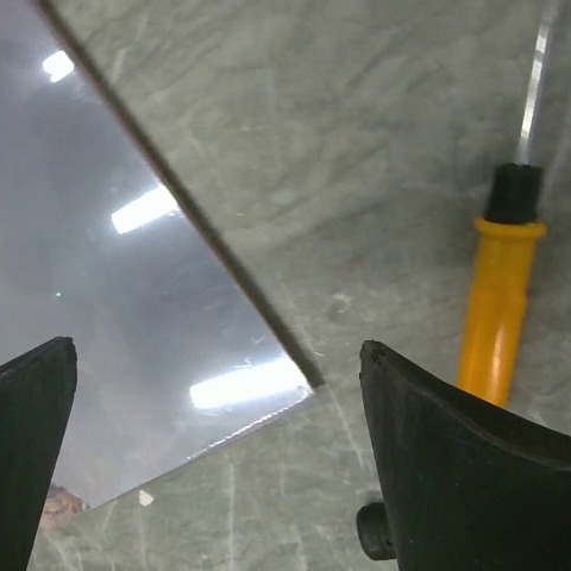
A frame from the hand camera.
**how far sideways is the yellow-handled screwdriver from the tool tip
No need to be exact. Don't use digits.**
Right: three inches.

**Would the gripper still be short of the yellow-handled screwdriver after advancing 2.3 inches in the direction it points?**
No.

